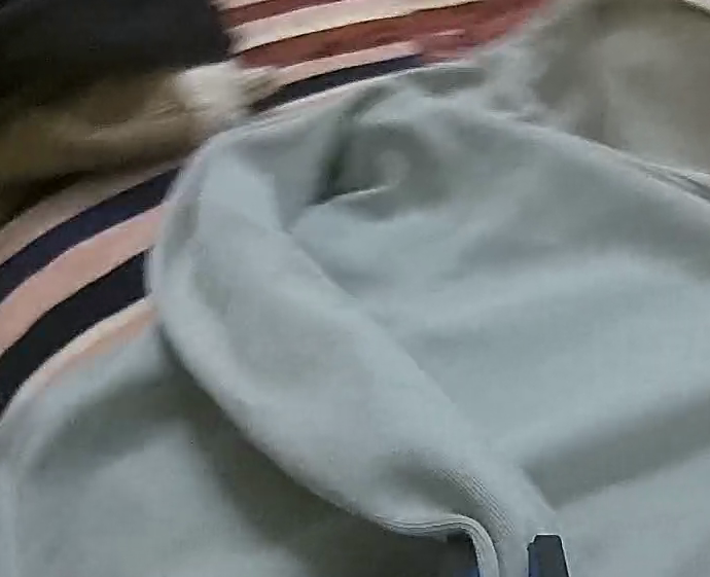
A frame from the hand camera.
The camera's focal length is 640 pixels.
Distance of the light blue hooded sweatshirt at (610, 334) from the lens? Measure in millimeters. 202 mm.
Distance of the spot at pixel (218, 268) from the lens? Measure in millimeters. 217 mm.
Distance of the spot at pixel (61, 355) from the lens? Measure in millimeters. 247 mm.
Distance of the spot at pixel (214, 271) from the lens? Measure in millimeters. 218 mm.
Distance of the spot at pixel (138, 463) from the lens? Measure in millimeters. 186 mm.
